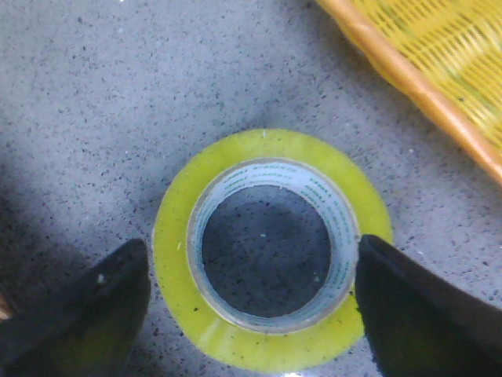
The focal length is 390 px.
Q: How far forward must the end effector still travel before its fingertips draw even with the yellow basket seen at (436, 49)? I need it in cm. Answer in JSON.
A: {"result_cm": 11.7}
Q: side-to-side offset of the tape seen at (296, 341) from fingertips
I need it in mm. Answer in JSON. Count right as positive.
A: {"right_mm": 20}
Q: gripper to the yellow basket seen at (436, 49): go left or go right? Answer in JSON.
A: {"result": "right"}
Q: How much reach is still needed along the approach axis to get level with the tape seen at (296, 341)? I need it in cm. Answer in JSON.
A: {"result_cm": 2.8}
